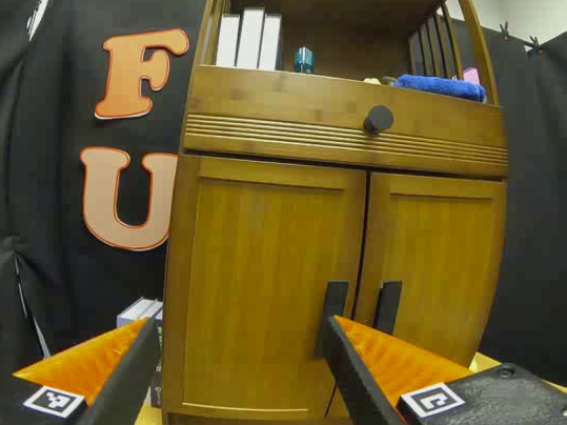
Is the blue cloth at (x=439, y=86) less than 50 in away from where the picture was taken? yes
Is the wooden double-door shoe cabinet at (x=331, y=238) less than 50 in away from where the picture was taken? yes
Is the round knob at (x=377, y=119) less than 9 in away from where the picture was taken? no
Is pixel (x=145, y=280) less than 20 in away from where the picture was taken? no
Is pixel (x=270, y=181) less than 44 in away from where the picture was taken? yes
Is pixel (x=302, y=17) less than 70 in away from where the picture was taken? yes
